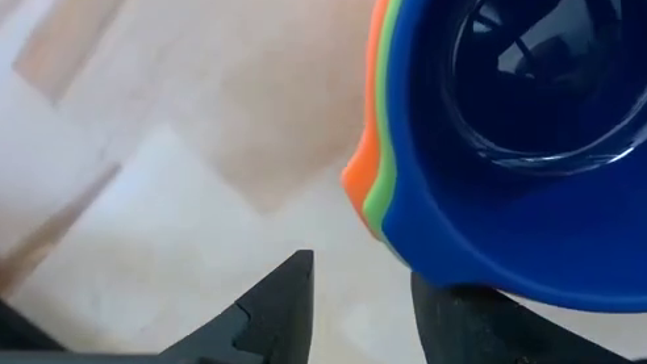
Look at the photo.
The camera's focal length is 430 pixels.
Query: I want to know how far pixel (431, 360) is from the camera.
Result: 9.0 cm
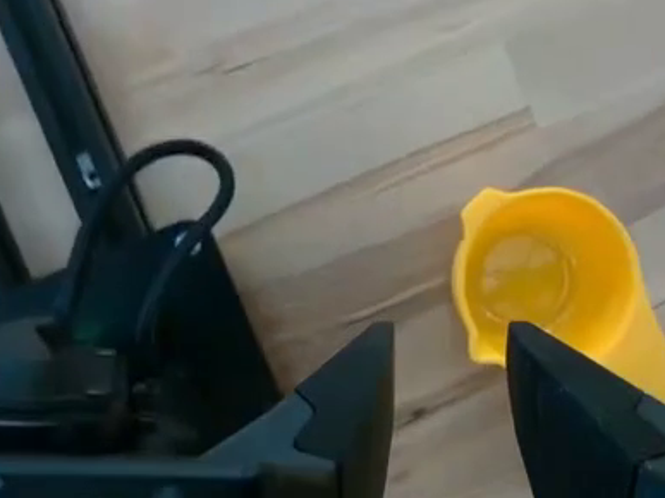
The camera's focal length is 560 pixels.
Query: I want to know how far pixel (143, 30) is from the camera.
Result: 25.2 cm
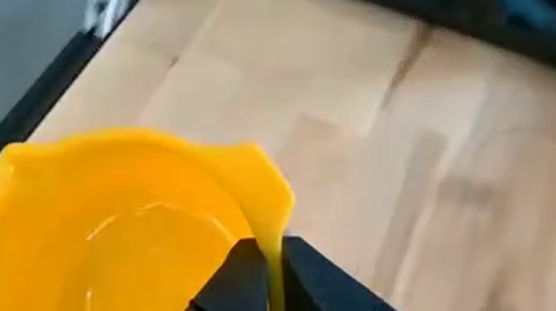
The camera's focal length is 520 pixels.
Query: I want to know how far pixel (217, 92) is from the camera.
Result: 33.2 cm
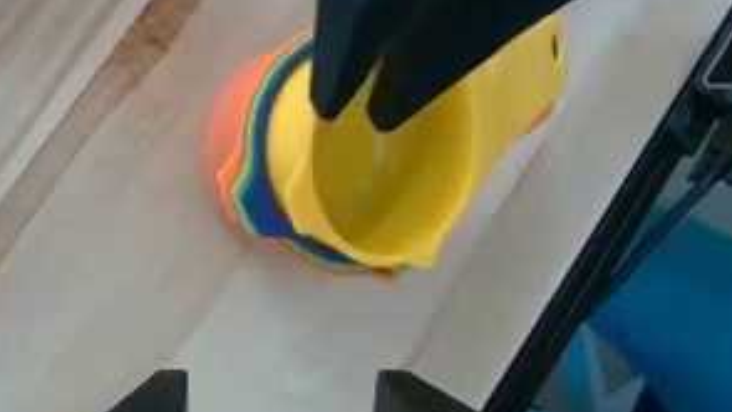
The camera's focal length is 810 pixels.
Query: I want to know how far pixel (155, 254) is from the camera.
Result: 29.6 cm
